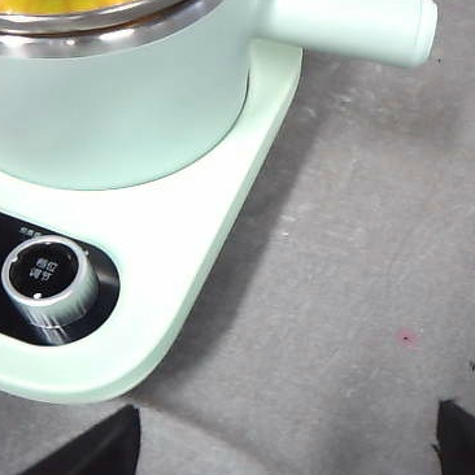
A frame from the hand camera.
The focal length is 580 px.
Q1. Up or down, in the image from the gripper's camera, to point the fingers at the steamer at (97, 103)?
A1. up

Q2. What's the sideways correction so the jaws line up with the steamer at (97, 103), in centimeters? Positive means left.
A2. 7.5

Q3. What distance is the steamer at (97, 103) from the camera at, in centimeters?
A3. 23.0

